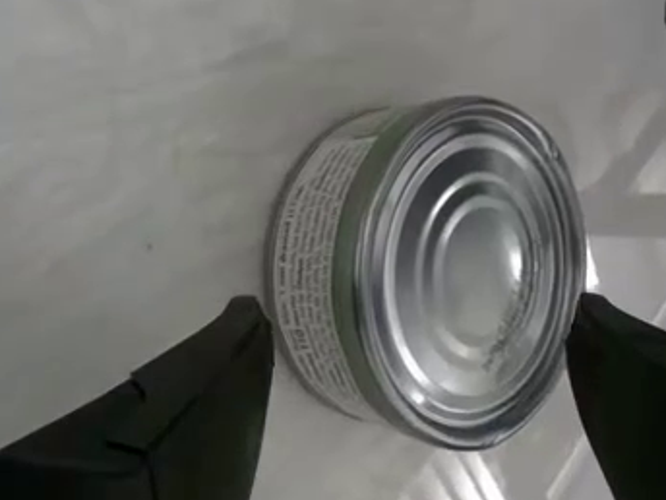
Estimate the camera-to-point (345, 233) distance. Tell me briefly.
Its depth is about 0.126 meters.
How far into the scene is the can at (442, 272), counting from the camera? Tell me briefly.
Looks like 0.134 meters.
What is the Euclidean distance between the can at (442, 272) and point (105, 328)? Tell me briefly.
Estimated: 0.070 meters.
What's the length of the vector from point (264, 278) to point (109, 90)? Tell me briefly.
That's roughly 0.053 meters.
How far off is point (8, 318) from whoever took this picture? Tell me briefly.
Estimated at 0.117 meters.
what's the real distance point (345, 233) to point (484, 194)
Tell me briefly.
Best guess: 0.036 meters.
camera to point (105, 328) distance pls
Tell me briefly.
0.127 meters or so.
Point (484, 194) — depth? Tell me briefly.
The camera is 0.140 meters from point (484, 194).
